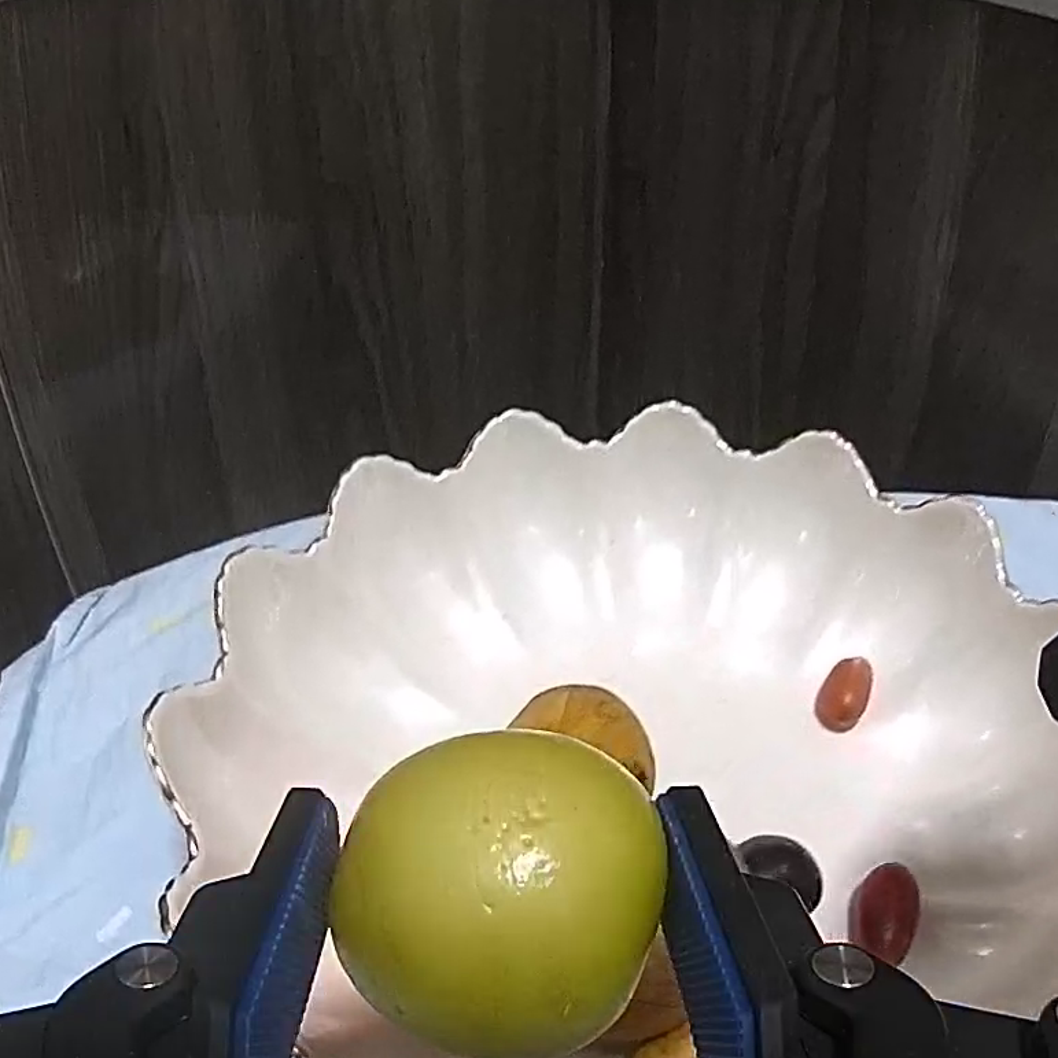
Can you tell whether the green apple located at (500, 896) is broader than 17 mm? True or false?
True.
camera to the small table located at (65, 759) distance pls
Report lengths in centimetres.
26.8 cm.
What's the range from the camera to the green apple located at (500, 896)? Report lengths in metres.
0.091 m.
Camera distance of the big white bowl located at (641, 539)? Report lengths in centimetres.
31.5 cm.
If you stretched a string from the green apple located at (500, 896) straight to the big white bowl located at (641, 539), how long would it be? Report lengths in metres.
0.238 m.
